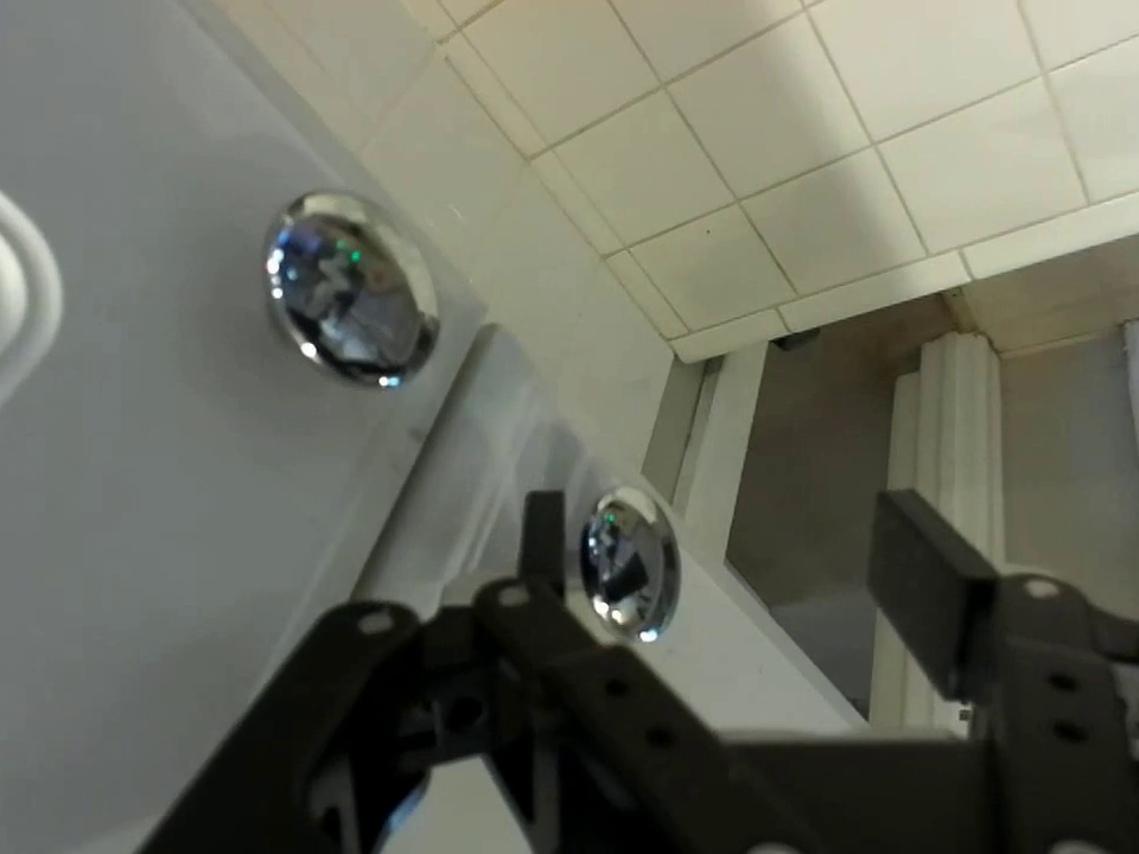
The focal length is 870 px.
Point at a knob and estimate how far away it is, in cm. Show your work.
Location: (349, 276)
Edge pixels: (282, 210), (416, 370)
Apparent size = √((416 − 282)² + (370 − 210)²) = 209 px
Real size ≈ 3.2 cm
Depth = focal length × real size ÷ apparent size = 870 × 3.2 ÷ 209 = 13.3 cm
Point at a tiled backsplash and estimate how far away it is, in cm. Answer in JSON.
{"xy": [813, 158], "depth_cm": 65.2}
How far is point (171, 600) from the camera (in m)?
0.120
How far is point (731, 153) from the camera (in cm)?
66.8
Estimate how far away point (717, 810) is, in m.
0.075
